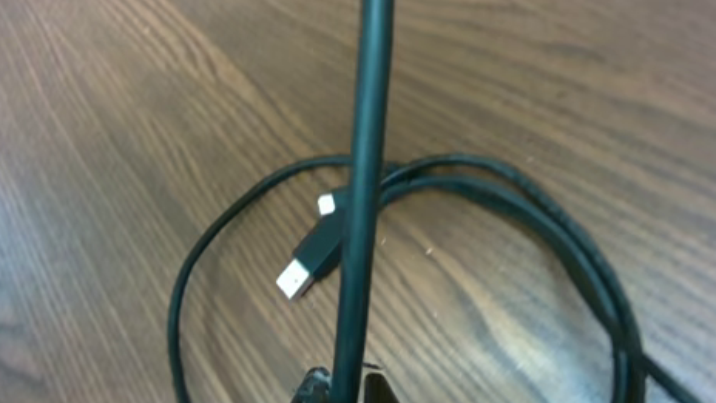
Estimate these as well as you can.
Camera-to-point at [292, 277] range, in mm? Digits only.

211

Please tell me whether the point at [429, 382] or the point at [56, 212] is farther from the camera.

point at [56, 212]

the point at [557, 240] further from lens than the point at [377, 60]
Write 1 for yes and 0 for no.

1

